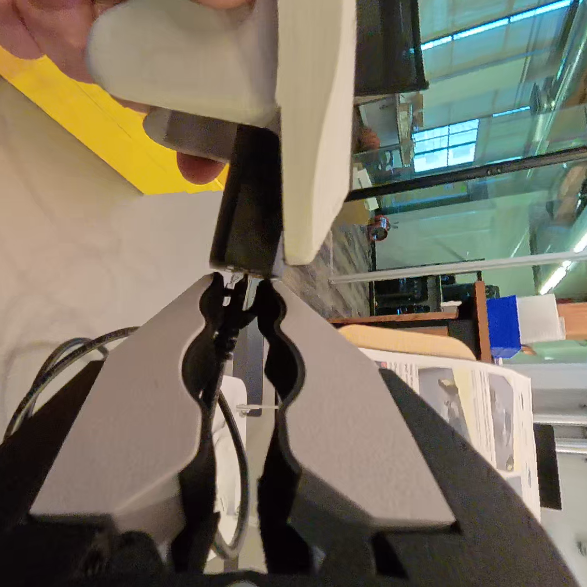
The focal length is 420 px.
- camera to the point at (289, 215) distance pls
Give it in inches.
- 3.7 in
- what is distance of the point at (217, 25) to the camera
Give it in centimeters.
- 9.4 cm
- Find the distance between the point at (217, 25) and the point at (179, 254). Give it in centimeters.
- 41.3 cm
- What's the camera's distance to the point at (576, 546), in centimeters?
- 386.7 cm
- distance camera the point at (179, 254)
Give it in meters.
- 0.488 m
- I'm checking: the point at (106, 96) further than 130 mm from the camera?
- Yes
